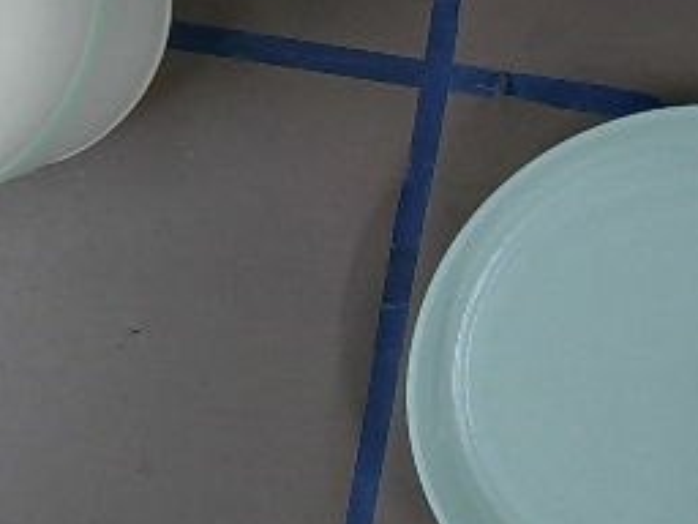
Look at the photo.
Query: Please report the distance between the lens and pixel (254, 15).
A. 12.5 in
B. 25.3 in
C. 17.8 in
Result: C
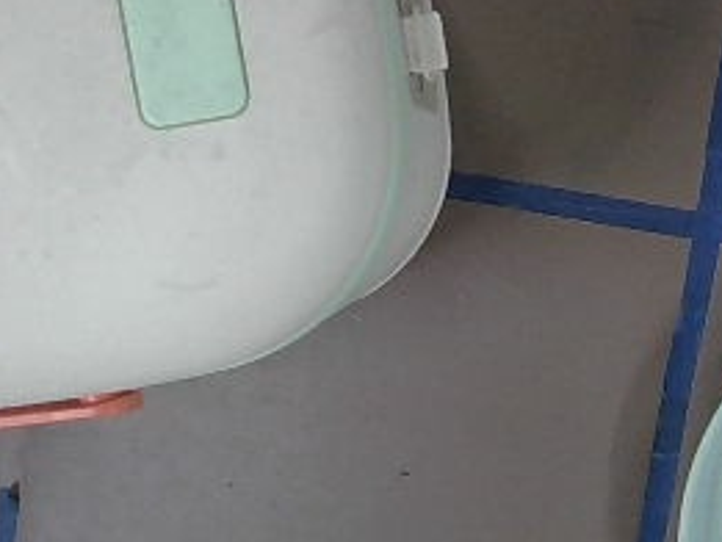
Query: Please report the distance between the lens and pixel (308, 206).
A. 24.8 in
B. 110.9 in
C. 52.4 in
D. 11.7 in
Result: D
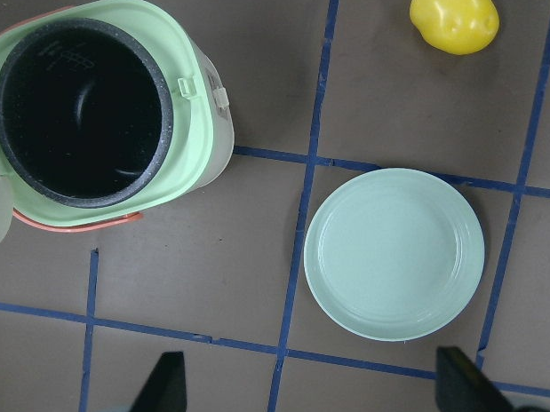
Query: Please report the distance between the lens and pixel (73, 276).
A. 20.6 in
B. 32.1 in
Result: A
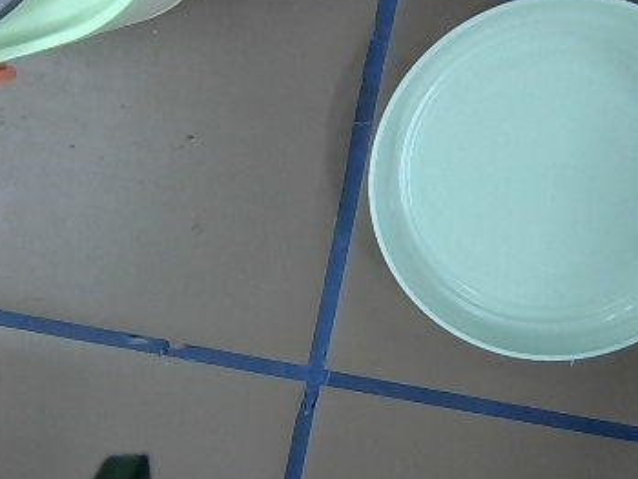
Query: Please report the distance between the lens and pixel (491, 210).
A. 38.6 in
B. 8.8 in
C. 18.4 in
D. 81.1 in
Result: C
